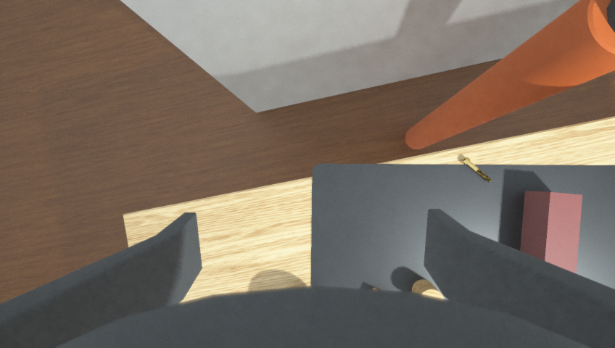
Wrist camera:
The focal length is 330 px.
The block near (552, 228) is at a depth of 12.4in.
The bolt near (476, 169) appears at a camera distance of 14.1in.
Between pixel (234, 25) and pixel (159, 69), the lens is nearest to pixel (234, 25).
